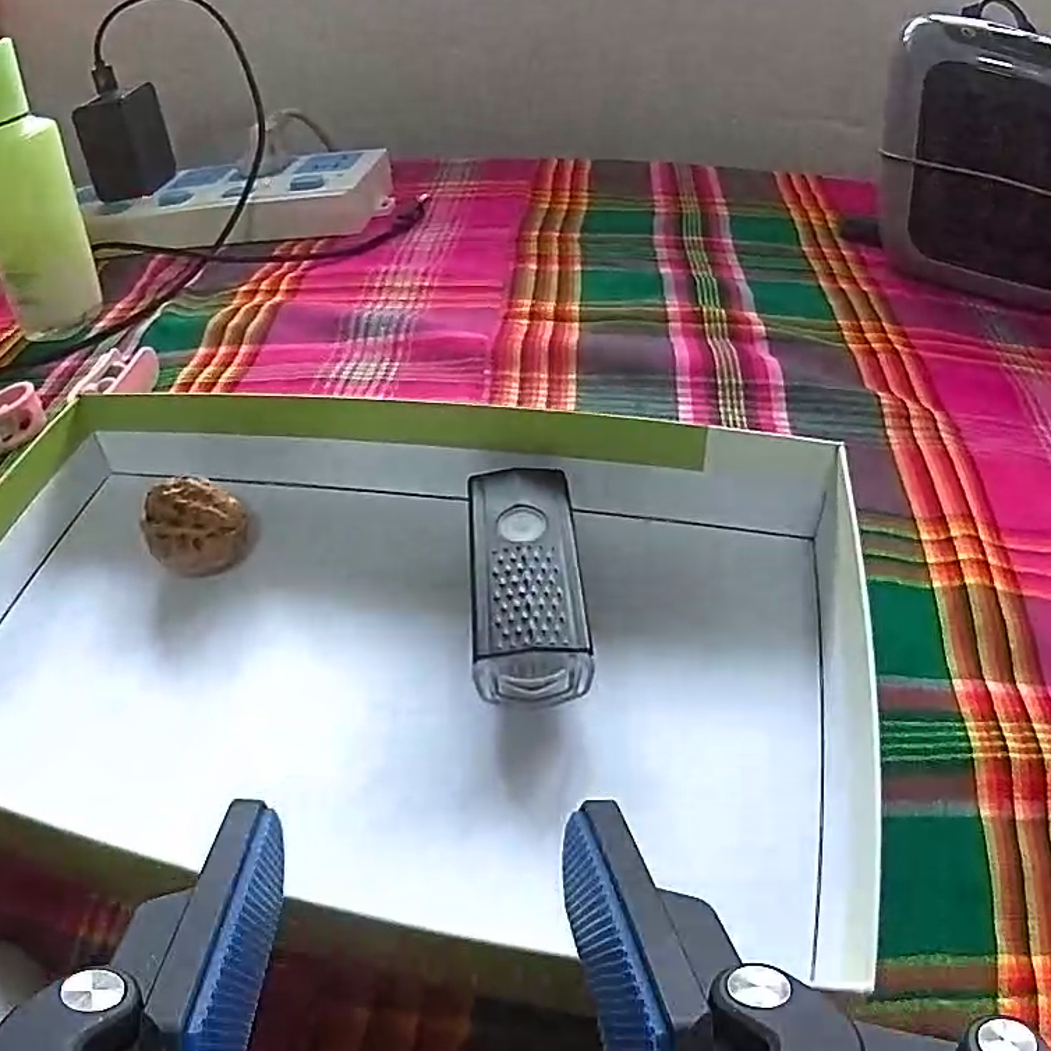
the walnut how wide
Give it in m. Reply in plain English.
Answer: To grasp the walnut, the gripper must open about 0.032 metres.
The small heater at pixel x=1005, y=124 and the walnut at pixel x=193, y=522: distance? Give it in m. Reply in plain English.
Answer: As the crow flies, the small heater at pixel x=1005, y=124 to the walnut at pixel x=193, y=522 is 0.366 metres.
For this image, determine the depth of the walnut. Give it in m. Reply in plain English.
Answer: From the viewpoint of this photo, the walnut is 0.231 metres away.
What's the range from the camera to the box at pixel x=130, y=697? Give it in m. Reply in plain English.
Answer: In camera coordinates, the box at pixel x=130, y=697 has a depth of 0.222 metres.
